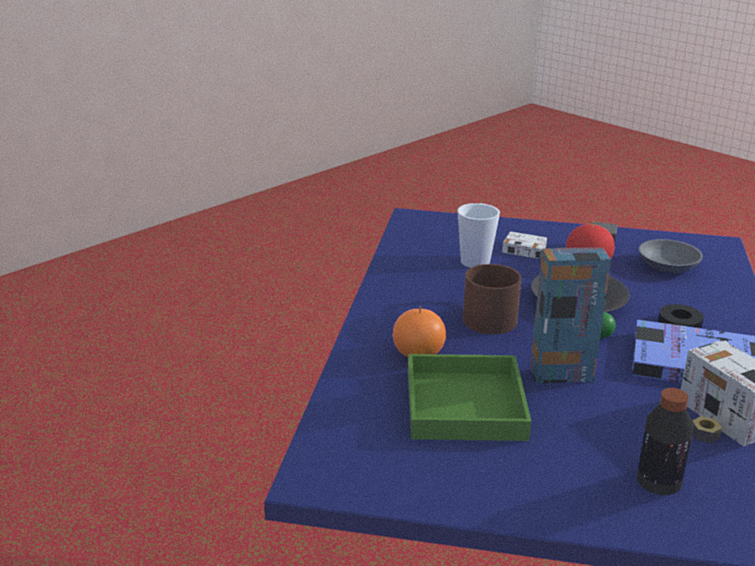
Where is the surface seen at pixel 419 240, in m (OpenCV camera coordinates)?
(0.077, -0.077, 1.782)

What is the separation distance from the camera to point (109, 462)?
2.471 m

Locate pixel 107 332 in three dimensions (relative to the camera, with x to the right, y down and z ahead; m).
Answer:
(-0.854, 0.155, 3.060)

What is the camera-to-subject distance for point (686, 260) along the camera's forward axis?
5.598 feet

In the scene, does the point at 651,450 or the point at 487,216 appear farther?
the point at 487,216

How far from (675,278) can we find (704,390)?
0.420m

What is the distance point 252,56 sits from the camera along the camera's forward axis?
3880mm

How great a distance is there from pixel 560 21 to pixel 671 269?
3735 millimetres

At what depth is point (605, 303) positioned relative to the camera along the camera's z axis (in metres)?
1.565

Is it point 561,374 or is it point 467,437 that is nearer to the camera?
point 467,437

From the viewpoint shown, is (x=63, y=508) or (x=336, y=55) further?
(x=336, y=55)

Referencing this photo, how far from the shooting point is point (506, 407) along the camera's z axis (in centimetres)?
129.8

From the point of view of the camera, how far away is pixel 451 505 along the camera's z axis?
1122 millimetres

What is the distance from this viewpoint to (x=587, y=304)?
1305 mm

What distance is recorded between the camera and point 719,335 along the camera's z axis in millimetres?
1441

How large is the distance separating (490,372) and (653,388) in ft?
0.748

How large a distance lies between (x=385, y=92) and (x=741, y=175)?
5.487 feet

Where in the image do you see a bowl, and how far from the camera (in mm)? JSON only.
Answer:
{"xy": [670, 255], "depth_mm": 1725}
